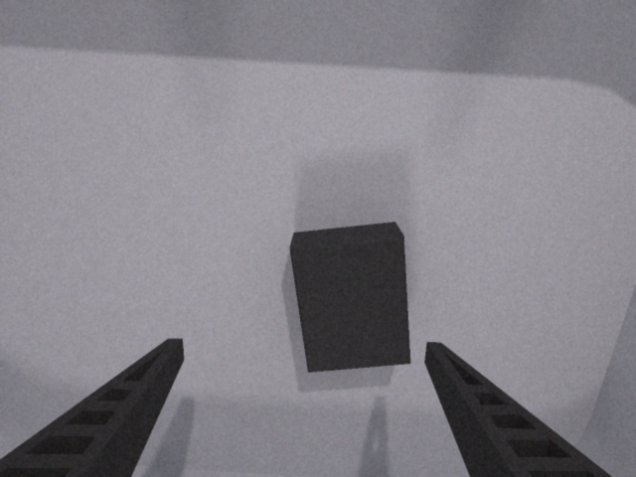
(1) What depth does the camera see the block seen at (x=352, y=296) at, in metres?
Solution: About 0.145 m.
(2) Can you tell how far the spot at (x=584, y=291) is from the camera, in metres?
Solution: About 0.164 m.
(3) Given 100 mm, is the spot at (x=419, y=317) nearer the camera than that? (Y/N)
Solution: N.
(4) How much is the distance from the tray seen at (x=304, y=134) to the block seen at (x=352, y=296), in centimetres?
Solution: About 6.3 cm.
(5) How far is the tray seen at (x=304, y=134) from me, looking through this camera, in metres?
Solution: About 0.147 m.
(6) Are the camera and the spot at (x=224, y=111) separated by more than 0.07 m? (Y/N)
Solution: Y.
